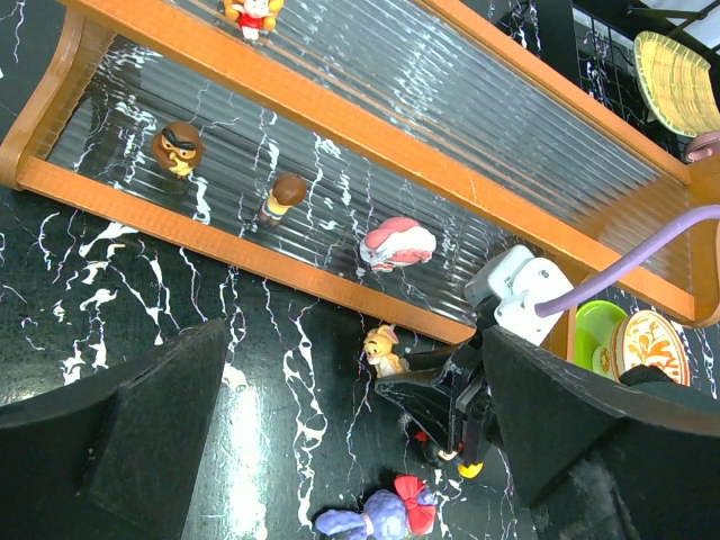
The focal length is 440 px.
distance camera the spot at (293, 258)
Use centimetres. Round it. 36 centimetres, roughly.
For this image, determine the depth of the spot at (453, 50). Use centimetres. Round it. Somewhere near 29 centimetres.
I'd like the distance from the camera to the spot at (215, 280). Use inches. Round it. Approximately 13 inches.
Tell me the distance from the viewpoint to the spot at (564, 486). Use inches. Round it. About 4 inches from the camera.
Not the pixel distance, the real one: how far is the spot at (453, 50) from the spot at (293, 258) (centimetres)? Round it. I'd say 19 centimetres.
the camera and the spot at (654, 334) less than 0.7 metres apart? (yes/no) yes
